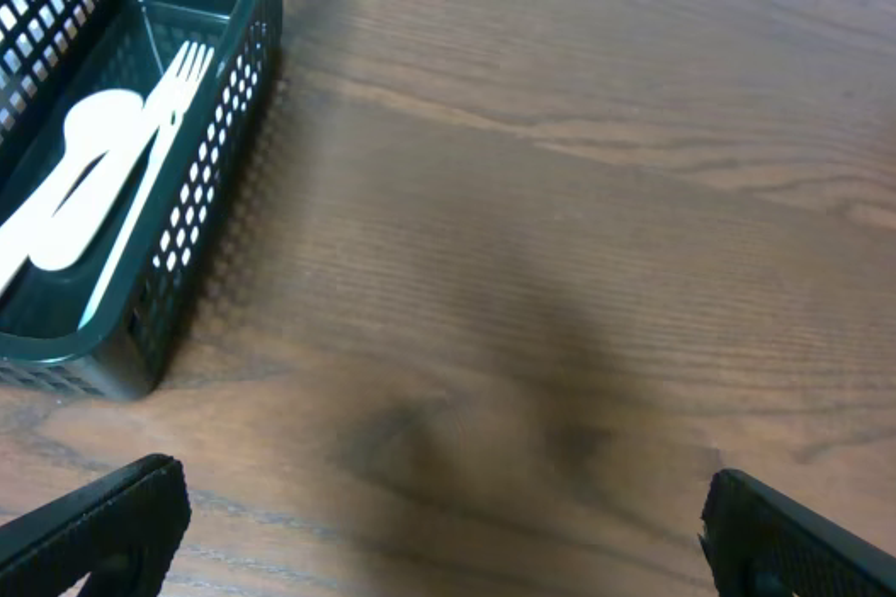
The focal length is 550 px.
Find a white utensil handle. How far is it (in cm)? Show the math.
Pixel: (62, 238)
Endpoints: (39, 266), (147, 143)
Span in pixels = √((147 − 39)² + (266 − 143)²) = 164 px
Physical span ≈ 8.3 cm
Distance from the camera = focal length × physical span / span in pixels = 550 × 8.3 / 164 = 27.8 cm
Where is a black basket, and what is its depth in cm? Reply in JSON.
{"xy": [9, 58], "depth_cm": 26.4}
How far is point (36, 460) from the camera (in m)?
0.221
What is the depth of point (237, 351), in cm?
25.7
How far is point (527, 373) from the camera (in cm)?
27.6
